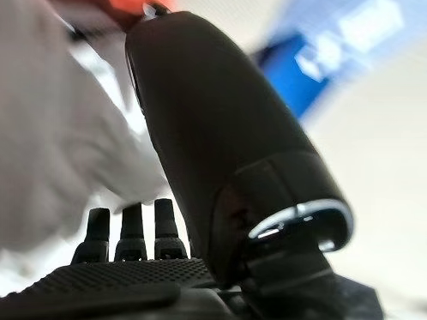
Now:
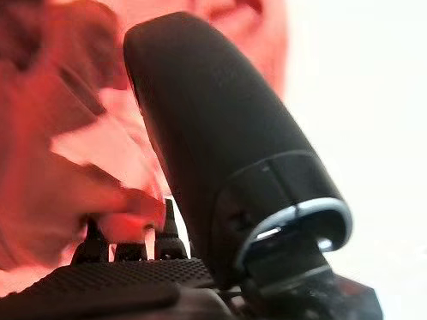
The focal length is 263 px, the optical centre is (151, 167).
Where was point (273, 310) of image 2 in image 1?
on the gripper
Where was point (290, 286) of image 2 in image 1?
on the gripper
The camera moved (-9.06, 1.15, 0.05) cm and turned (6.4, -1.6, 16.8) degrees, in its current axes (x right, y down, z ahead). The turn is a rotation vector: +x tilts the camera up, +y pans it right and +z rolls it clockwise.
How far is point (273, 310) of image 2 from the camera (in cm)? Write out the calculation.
In image 1: it moves with the camera, so can't triangulate
Estimated depth ≈ 5.0 cm
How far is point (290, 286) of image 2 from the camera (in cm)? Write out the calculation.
In image 1: it moves with the camera, so can't triangulate
Estimated depth ≈ 5.0 cm
